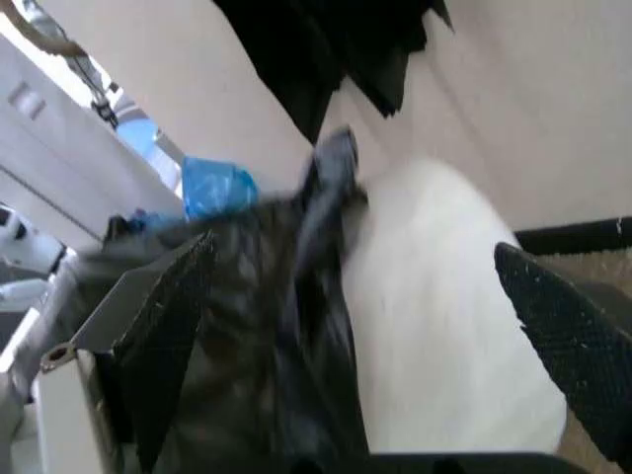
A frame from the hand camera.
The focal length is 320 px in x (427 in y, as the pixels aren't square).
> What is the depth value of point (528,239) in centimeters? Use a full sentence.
Judging by eye, point (528,239) is 56.5 cm from the camera.
